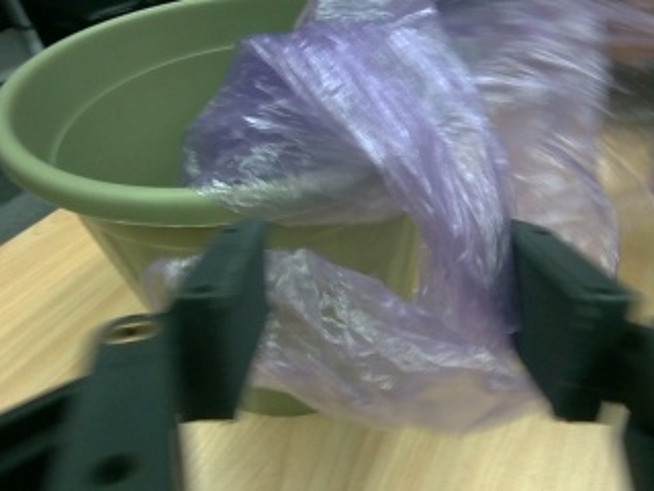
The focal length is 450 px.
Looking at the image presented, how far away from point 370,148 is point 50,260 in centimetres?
40.3

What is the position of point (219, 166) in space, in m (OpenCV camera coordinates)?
(-0.029, -0.022, 0.124)

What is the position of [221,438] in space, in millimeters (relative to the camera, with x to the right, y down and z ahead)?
(-66, 121, 280)

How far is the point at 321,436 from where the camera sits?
0.28m

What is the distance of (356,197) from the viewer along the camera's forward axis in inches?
4.42

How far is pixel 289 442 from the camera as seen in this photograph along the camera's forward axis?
0.27m

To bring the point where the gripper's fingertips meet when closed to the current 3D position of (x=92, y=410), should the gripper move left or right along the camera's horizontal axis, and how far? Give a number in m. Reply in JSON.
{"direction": "left", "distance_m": 0.044}

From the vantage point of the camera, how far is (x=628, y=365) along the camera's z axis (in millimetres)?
71

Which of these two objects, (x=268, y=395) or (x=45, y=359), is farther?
(x=45, y=359)

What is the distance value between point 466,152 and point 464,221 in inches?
0.72

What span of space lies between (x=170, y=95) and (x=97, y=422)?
0.27m

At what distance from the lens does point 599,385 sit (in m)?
0.08

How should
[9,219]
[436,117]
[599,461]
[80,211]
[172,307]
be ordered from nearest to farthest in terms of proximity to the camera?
[172,307], [436,117], [80,211], [599,461], [9,219]

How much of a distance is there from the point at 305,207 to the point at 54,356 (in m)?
0.31

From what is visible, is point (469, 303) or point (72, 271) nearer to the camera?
point (469, 303)

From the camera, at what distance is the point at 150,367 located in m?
0.06

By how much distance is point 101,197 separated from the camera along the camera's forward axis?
141 mm

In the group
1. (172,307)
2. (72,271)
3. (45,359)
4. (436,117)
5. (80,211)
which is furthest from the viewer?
(72,271)

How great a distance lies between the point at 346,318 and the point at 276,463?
0.20m

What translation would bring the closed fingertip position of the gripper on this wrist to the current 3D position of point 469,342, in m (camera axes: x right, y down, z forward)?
(0.016, 0.013, -0.019)

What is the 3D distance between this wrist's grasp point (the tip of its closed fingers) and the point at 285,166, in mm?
38

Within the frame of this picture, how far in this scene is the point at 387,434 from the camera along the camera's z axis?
0.27m

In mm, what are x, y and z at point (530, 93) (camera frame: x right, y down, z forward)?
(59, -44, 125)

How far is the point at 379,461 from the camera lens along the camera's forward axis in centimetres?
26.2

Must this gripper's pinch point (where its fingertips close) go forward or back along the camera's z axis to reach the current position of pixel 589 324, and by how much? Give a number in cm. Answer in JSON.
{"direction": "back", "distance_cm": 4.2}

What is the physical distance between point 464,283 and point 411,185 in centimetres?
2.5

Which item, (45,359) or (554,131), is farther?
(45,359)
